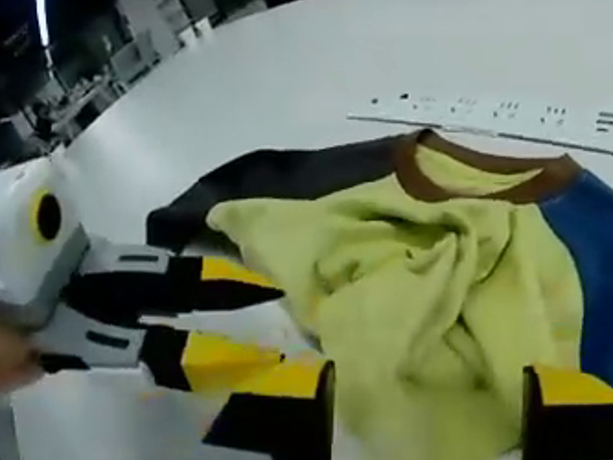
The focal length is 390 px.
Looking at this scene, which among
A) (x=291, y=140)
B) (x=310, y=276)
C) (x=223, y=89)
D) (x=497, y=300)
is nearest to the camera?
(x=497, y=300)

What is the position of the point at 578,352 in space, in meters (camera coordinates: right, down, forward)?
(0.118, 0.061, 0.138)

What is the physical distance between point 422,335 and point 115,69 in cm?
500.1

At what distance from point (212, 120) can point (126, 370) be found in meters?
0.51

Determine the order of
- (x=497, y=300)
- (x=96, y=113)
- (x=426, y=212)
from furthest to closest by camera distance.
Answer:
(x=96, y=113)
(x=426, y=212)
(x=497, y=300)

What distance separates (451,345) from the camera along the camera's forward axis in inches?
6.30

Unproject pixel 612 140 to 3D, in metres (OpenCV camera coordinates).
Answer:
(0.211, -0.060, 0.204)

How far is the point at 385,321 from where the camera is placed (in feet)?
0.55

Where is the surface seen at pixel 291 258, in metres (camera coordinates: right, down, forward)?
(-0.010, 0.018, 0.249)

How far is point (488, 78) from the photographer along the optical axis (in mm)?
326

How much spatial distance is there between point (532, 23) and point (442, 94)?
0.19m

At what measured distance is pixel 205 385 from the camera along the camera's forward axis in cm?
16.9

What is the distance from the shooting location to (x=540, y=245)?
185 mm

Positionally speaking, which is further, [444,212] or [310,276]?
[310,276]

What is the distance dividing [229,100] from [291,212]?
43.9cm

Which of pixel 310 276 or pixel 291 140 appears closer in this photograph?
pixel 310 276

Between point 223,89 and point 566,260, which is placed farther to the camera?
point 223,89

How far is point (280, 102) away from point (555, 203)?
1.337ft

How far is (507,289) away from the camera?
170 mm

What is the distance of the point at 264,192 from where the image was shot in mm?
353

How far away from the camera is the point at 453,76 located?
358 millimetres

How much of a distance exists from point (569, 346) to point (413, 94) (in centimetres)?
30.0

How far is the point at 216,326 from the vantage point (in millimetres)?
277
